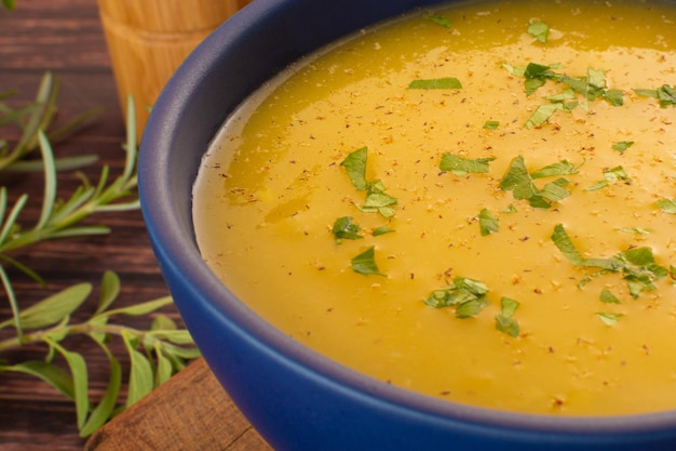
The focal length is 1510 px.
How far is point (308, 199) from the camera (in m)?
0.30
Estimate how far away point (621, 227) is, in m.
0.30
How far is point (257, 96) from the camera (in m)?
0.33
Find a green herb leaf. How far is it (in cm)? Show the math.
Position in the image: (106, 399)
Opposite edges: (86, 436), (117, 359)
Span in the image = √((117 − 86)² + (436 − 359)²) = 83 px
Actual span ≈ 1.9 cm
Depth = focal length × actual span / span in the image = 1510 × 1.9 / 83 = 34.6 cm
